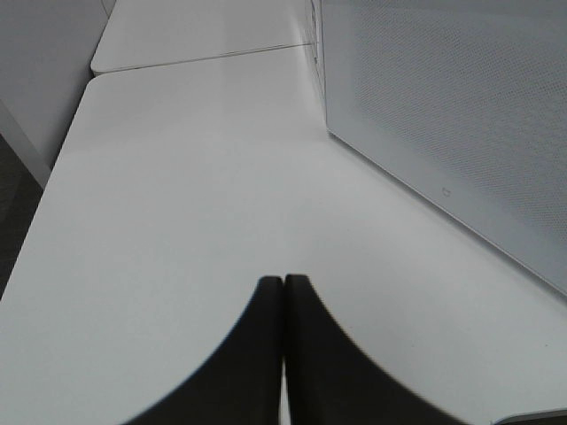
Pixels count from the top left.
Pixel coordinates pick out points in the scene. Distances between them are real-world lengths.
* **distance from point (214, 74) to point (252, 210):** 308 millimetres
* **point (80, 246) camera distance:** 479 millimetres
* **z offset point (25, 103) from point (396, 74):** 170 millimetres
